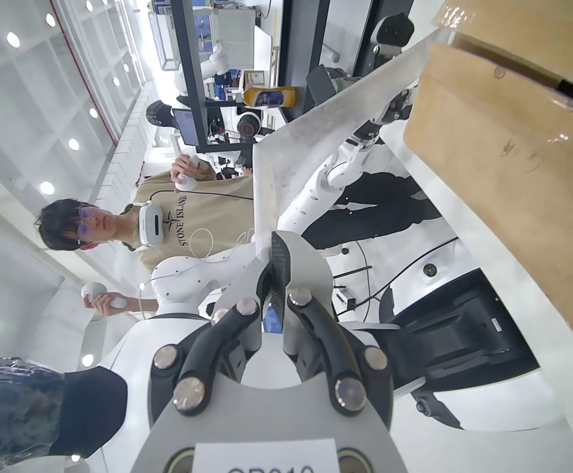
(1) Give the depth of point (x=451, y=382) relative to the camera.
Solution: 566 mm
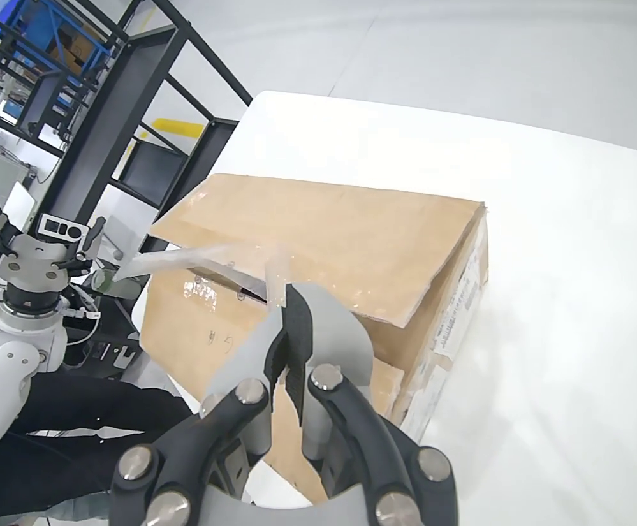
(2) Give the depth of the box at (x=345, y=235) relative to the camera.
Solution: 242 mm
